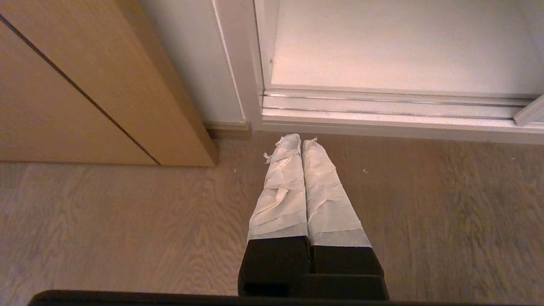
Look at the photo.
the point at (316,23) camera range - 0.905 metres
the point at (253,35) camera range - 0.546 metres
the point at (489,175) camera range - 0.753 metres
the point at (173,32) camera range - 0.489 metres
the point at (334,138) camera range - 0.817 metres
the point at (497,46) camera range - 0.835 metres
